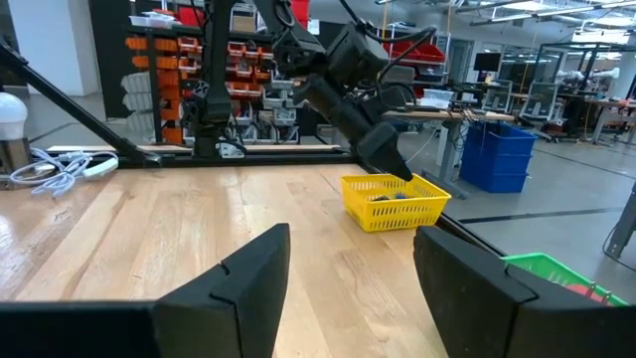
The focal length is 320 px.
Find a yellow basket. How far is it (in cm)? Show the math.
Pixel: (392, 214)
Edges: (345, 204), (449, 198)
Apparent size = √((449 - 345)² + (204 - 198)²) = 104 px
Physical size ≈ 16.3 cm
Depth = focal length × physical size / apparent size = 320 × 16.3 / 104 = 50.2 cm
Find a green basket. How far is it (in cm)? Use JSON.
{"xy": [538, 263], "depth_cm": 34.4}
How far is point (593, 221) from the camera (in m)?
2.642
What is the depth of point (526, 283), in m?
0.063
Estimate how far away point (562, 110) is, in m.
5.075
